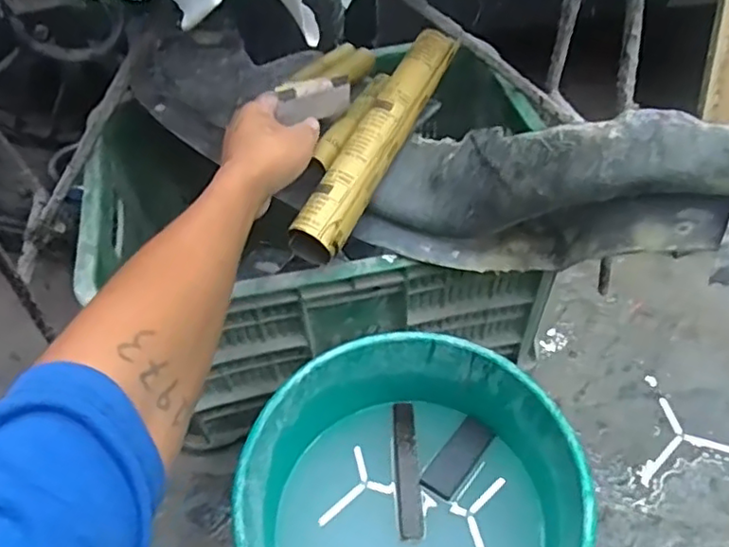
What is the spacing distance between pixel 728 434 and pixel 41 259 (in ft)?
2.77

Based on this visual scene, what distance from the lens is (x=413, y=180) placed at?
58.0cm

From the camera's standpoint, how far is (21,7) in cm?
49.9

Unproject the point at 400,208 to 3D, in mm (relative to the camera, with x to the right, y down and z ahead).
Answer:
(34, -60, 574)

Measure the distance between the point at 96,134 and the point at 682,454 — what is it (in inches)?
29.64

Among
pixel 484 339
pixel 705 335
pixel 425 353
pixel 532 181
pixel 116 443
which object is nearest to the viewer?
pixel 116 443

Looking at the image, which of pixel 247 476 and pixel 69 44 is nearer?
pixel 247 476

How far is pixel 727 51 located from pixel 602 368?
0.41m

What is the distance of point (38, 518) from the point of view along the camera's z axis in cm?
21.0

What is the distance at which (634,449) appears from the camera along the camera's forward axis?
0.73 meters

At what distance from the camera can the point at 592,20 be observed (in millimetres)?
1007

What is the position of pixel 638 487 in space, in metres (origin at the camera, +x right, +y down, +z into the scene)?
(0.310, 0.243, 0.704)

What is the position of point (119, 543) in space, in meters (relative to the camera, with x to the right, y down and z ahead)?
(-0.093, 0.102, 0.235)

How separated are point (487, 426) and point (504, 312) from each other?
13.6 centimetres

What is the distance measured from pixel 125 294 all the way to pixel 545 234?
36.5cm

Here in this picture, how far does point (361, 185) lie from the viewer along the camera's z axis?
1.766ft

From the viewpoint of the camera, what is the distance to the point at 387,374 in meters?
0.60

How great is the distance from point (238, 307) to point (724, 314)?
667 millimetres

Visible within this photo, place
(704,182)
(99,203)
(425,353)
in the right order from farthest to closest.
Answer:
(99,203) > (425,353) > (704,182)

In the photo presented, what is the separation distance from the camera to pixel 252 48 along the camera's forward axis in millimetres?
769

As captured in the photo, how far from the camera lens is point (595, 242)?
1.595ft

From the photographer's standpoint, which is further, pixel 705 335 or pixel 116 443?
pixel 705 335

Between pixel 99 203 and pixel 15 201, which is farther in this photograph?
pixel 15 201
